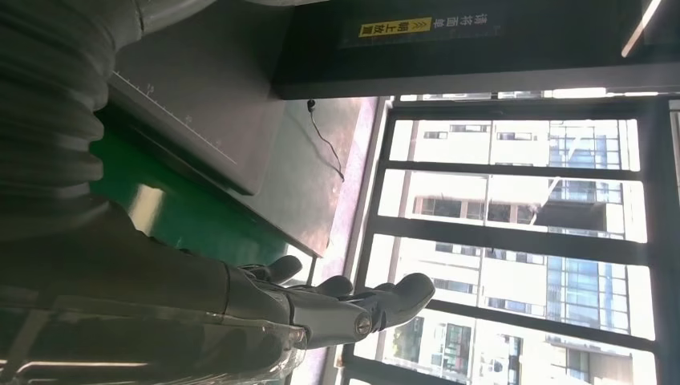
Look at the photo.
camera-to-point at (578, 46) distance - 33.7 cm
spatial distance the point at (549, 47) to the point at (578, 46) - 2.5 cm
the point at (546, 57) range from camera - 34.6 cm
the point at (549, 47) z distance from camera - 34.7 cm
